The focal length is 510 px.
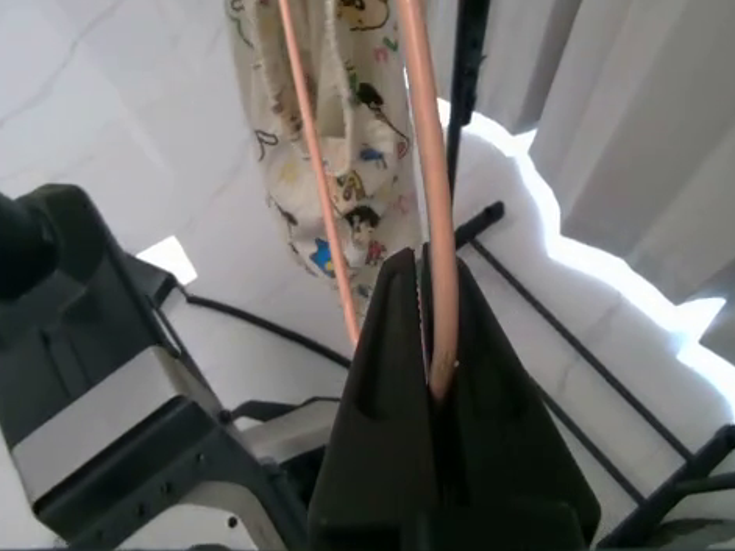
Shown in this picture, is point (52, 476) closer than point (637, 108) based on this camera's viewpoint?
Yes

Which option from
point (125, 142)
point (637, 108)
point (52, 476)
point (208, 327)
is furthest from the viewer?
point (125, 142)

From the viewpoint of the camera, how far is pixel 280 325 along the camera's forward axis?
1.20 meters

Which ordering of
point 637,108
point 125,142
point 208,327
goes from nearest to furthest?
point 637,108
point 208,327
point 125,142

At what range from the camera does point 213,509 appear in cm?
35.9

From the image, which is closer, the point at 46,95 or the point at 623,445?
the point at 623,445

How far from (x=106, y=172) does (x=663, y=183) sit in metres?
1.39

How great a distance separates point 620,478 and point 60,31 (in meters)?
2.06

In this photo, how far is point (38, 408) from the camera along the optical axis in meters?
0.40

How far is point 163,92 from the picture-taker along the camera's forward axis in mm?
1502

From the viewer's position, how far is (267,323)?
1.19m

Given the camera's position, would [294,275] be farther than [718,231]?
Yes

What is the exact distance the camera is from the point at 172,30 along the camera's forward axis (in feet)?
5.25

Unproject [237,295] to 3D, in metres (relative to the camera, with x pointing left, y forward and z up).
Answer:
(0.315, 1.228, -0.049)

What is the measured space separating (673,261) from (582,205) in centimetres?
23.2

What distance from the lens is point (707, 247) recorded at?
98.3 centimetres

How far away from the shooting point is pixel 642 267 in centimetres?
115.5

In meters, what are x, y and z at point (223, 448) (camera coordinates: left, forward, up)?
(0.111, 0.390, -0.134)

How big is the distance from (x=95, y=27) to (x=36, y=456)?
1.69m

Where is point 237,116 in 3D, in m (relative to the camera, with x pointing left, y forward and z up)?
(0.373, 1.450, 0.459)

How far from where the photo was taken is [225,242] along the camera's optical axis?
129.1 cm

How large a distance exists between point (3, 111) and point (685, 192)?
185.9 cm

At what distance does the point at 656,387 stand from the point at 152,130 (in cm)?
146.6
